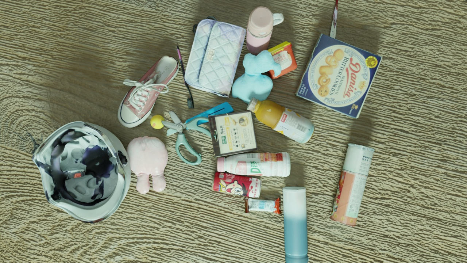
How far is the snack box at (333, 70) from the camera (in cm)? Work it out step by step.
Opposite edges: (351, 45), (327, 107)
Actual span ≈ 18.6 cm
Span in pixels = √((351 - 327)² + (107 - 45)²) = 66 px
Focal length ≈ 330 px
Distance from the camera = focal length × actual span / span in pixels = 330 × 18.6 / 66 = 93.0 cm
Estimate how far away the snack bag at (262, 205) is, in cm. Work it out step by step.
Opposite edges: (244, 205), (280, 205)
Actual span ≈ 9.9 cm
Span in pixels = 280 - 244 = 36 px
Distance from the camera = focal length × actual span / span in pixels = 330 × 9.9 / 36 = 90.8 cm
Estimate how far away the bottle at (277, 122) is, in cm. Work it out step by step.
Opposite edges: (249, 102), (312, 135)
Actual span ≈ 19.2 cm
Span in pixels = √((312 - 249)² + (135 - 102)²) = 71 px
Distance from the camera = focal length × actual span / span in pixels = 330 × 19.2 / 71 = 89.2 cm
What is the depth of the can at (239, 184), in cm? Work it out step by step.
Opposite edges: (213, 181), (260, 189)
Actual span ≈ 13.2 cm
Span in pixels = √((260 - 213)² + (189 - 181)²) = 48 px
Distance from the camera = focal length × actual span / span in pixels = 330 × 13.2 / 48 = 90.8 cm
